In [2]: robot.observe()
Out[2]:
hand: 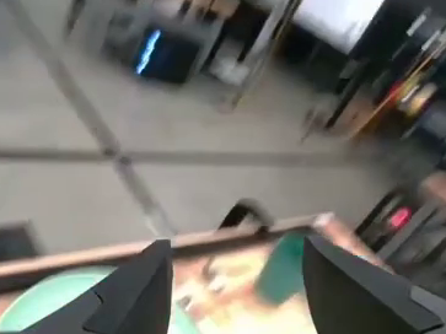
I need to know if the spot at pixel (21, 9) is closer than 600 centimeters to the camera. Yes
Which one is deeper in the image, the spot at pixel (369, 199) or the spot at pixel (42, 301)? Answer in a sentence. The spot at pixel (369, 199) is the farther one.
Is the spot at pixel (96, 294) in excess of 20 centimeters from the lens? No
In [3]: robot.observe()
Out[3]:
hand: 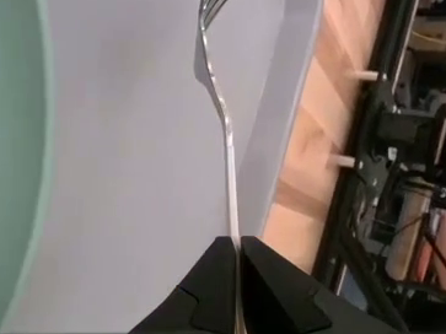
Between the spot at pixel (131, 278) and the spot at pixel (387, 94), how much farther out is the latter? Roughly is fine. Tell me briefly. About 30 centimeters.
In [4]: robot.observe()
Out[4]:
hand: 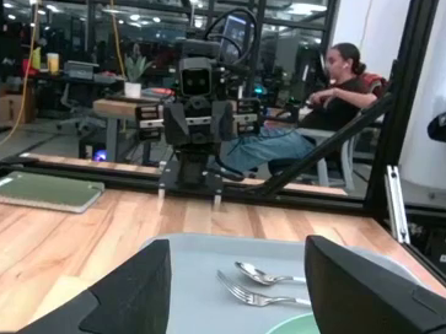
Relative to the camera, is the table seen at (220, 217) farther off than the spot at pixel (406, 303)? Yes
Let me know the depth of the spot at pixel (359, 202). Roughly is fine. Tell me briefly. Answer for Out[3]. Depth: 50 centimeters.
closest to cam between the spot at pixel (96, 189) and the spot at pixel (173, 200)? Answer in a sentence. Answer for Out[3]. That's the spot at pixel (96, 189).
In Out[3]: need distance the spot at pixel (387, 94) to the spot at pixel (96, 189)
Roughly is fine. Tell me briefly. approx 43 centimeters
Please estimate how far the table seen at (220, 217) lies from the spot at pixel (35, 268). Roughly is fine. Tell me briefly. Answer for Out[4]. About 32 centimeters apart.
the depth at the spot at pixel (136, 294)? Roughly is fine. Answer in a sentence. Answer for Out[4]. The camera is 7 centimeters from the spot at pixel (136, 294).
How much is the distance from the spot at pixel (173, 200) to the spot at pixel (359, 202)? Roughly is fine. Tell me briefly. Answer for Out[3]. Looks like 34 centimeters.
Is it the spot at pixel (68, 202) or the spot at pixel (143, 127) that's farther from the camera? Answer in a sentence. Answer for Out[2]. The spot at pixel (143, 127) is farther.
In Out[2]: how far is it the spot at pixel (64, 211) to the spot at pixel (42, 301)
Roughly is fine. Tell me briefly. 146 centimeters or so.
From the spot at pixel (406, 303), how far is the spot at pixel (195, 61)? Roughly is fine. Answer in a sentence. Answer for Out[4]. It's about 55 centimeters.
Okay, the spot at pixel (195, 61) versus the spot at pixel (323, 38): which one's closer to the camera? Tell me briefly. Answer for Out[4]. Closer: the spot at pixel (195, 61)
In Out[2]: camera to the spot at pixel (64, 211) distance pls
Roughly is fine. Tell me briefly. Maybe 179 centimeters.
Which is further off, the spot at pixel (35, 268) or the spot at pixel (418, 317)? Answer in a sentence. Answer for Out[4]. The spot at pixel (35, 268) is the farther one.
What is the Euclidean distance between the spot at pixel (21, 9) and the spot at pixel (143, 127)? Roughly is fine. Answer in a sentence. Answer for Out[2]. I'd say 185 centimeters.
